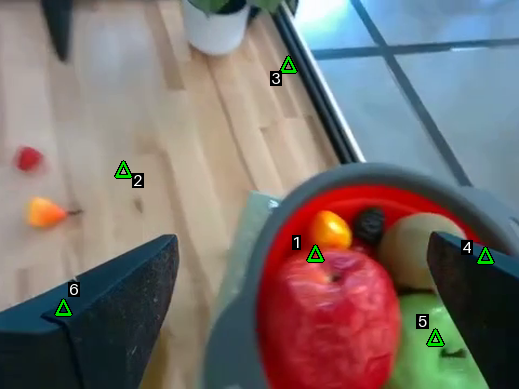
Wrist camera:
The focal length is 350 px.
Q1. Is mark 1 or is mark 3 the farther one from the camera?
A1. mark 3

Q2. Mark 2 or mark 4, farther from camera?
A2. mark 2

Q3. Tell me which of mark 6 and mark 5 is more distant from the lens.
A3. mark 5

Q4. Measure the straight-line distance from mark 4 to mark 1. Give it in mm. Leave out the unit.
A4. 126

